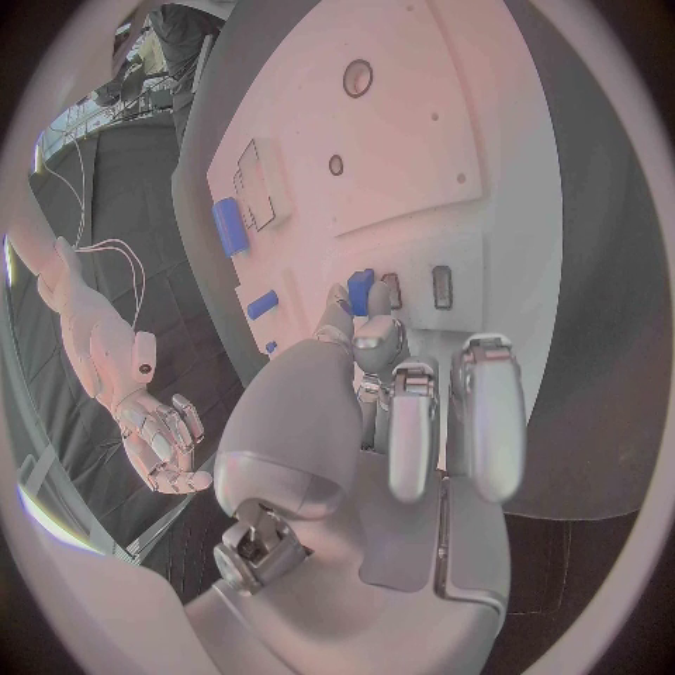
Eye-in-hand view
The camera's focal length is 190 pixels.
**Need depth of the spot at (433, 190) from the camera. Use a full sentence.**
The range from the camera to the spot at (433, 190) is 0.090 metres.

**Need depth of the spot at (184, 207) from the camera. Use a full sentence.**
The range from the camera to the spot at (184, 207) is 0.363 metres.

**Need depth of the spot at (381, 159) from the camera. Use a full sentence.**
The range from the camera to the spot at (381, 159) is 0.099 metres.

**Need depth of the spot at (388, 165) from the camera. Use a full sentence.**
The range from the camera to the spot at (388, 165) is 0.099 metres.

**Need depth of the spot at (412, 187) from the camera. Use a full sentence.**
The range from the camera to the spot at (412, 187) is 0.097 metres.

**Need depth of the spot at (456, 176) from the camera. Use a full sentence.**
The range from the camera to the spot at (456, 176) is 0.080 metres.

